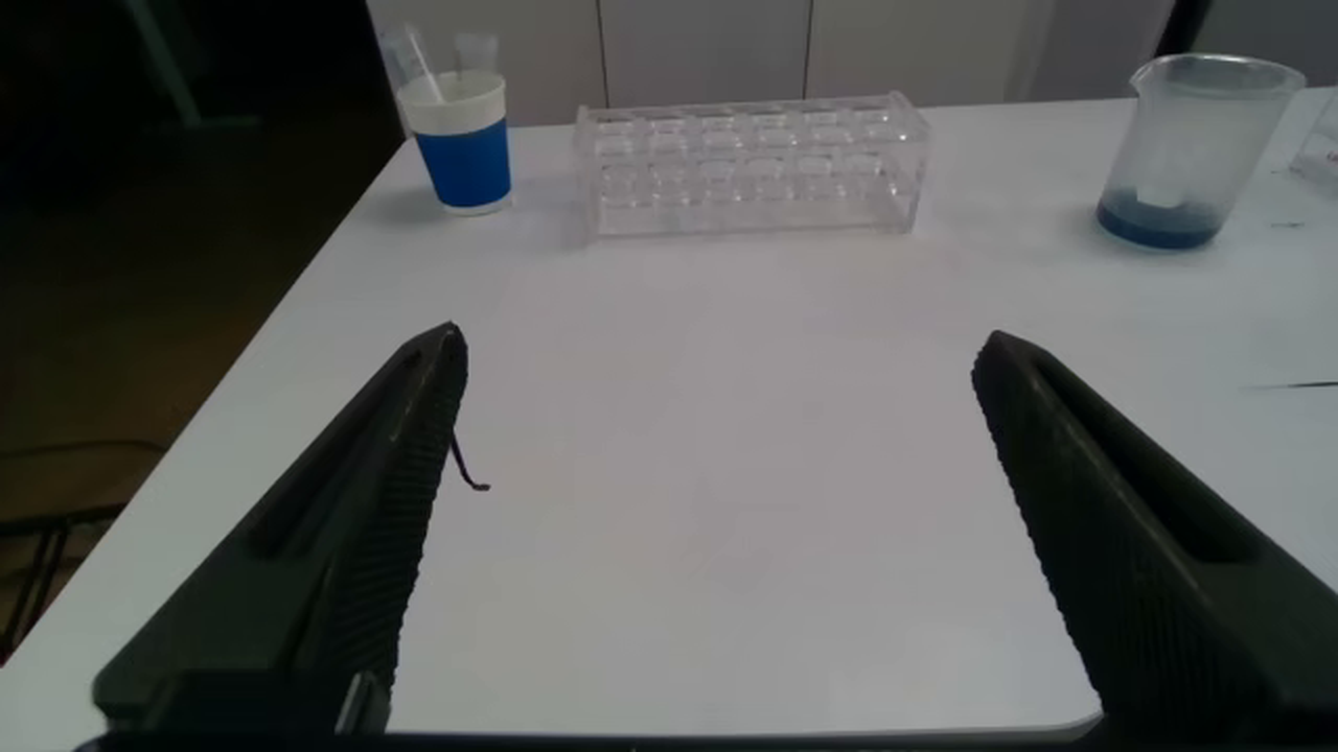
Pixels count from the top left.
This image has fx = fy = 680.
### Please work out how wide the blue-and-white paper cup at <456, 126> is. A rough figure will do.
0.06 m

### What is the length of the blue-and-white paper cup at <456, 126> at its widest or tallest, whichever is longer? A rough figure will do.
0.10 m

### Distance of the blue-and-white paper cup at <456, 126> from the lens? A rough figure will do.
0.48 m

